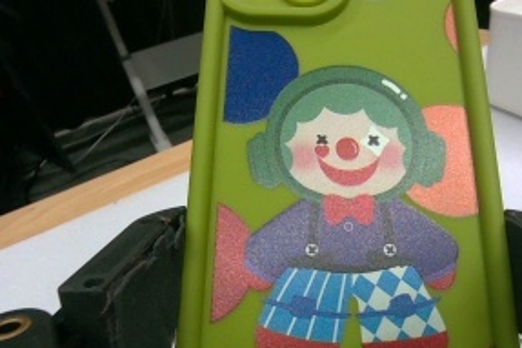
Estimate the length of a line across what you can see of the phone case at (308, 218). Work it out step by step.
Actual size ≈ 6.8 cm
Edges: (188, 218), (502, 218)
Size in pixels = 502 - 188 = 314 px
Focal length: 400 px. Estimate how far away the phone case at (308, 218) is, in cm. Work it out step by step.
Depth = focal length × actual size / size in pixels = 400 × 6.8 / 314 = 8.7 cm
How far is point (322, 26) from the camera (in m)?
0.098
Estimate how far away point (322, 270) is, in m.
0.084
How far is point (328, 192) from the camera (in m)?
0.088
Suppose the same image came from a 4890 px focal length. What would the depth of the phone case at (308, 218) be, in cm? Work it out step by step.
Depth = focal length × actual size / size in pixels = 4890 × 6.8 / 314 = 105.9 cm
